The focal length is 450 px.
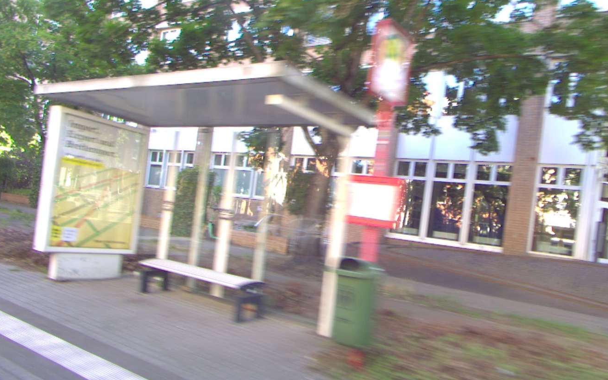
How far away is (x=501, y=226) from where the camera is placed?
1711 cm

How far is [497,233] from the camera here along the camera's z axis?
16995mm

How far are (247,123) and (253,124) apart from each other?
81mm

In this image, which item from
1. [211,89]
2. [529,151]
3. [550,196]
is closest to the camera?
[211,89]

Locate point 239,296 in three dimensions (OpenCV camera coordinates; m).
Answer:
(-0.92, 1.49, 6.64)

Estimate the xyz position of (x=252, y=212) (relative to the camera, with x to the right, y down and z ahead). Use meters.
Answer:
(-2.47, 1.09, 22.73)

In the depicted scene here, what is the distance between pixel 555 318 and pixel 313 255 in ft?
16.5

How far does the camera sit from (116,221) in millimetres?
7124

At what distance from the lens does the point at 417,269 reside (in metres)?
12.4

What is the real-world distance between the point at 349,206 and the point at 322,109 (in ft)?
3.74

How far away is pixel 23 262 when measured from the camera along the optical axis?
7.54 metres

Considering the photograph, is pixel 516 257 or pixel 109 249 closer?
pixel 109 249

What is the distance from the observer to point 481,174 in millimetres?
19316

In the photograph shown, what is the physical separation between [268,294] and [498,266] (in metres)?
9.07

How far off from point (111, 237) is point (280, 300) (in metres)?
2.72

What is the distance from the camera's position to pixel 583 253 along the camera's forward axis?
13.8m

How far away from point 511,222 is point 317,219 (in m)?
8.38

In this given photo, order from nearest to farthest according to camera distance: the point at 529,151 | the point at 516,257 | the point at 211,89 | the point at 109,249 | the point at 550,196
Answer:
1. the point at 211,89
2. the point at 109,249
3. the point at 516,257
4. the point at 529,151
5. the point at 550,196

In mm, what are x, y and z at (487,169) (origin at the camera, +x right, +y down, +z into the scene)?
(6801, -743, 16377)

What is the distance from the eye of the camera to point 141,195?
7357 mm

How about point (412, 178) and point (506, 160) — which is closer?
point (506, 160)

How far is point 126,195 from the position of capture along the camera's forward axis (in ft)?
23.7
